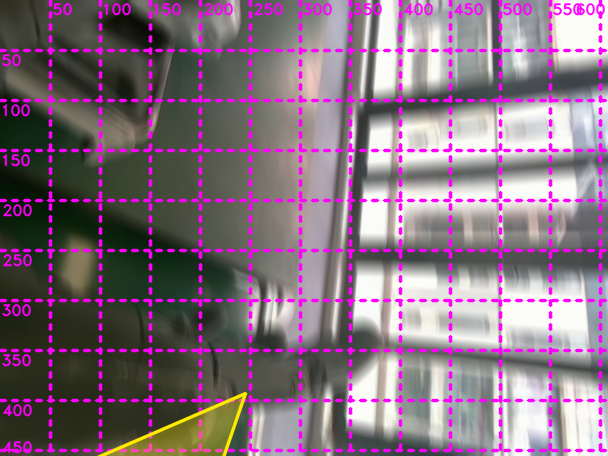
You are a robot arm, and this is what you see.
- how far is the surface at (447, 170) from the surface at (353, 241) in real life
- approx 0.60 meters
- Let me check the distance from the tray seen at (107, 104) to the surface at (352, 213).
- Best guess: 2.05 meters.
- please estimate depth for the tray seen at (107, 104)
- Maybe 0.22 meters.
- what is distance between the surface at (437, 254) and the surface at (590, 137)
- About 0.85 meters apart.
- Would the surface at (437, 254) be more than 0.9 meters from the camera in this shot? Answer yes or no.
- Yes
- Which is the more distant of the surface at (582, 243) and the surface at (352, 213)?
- The surface at (352, 213), by depth.
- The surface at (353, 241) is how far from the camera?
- Depth: 2.23 meters.
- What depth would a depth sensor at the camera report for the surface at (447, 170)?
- 2.14 meters or so.
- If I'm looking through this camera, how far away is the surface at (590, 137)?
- I'd say 1.95 meters.
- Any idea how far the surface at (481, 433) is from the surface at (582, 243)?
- It comes to 0.96 meters.
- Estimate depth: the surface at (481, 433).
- 1.91 meters or so.
